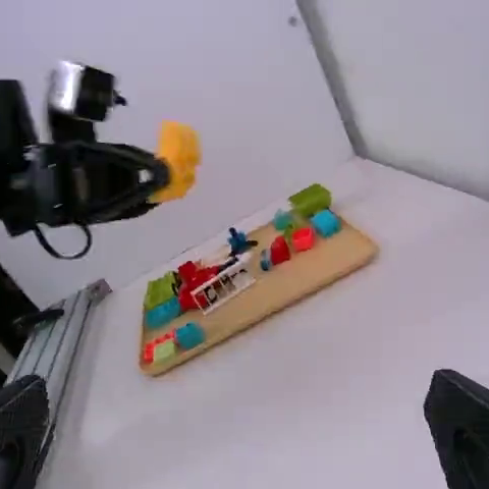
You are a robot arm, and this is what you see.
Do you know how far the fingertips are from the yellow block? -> The fingertips are 251mm from the yellow block.
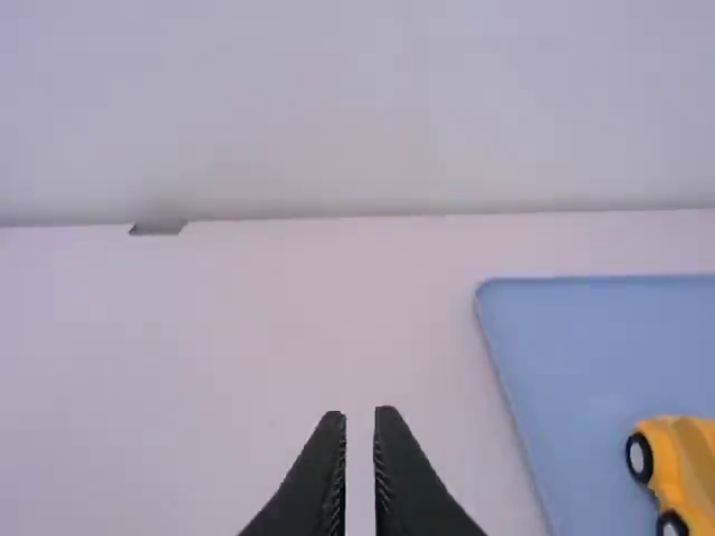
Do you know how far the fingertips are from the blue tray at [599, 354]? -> The fingertips are 329mm from the blue tray.
